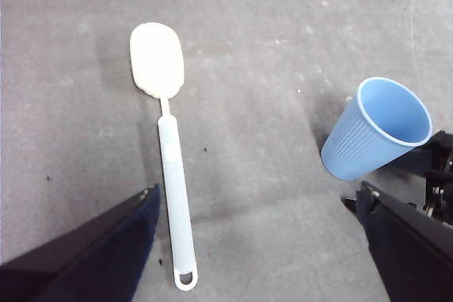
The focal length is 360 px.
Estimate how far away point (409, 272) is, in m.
0.10
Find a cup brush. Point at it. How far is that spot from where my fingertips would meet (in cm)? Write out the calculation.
Where the fingertips would meet: at (259, 195), depth ≈ 13.3 cm
Cup brush: at (170, 162), depth ≈ 34.8 cm
Ahead = object depth - fingertip depth = 34.8 - 13.3 = 21.5 cm
Right of the fingertips ≈ -8.6 cm
Down from the fingertips ≈ 1.1 cm
Distance = √(ahead² + right² + down²) = √(21.5² + (-8.6)² + 1.1²) = 23.2 cm
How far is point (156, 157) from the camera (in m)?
0.36
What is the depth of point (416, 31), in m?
0.67
